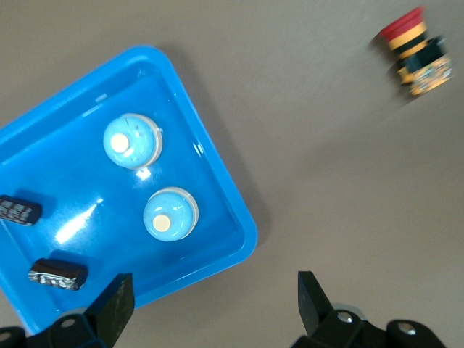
**Question:** How far are the gripper fingertips from the bells? Tell me briefly.
**Answer:** From the end effector fingertips to the bells it is 162 millimeters.

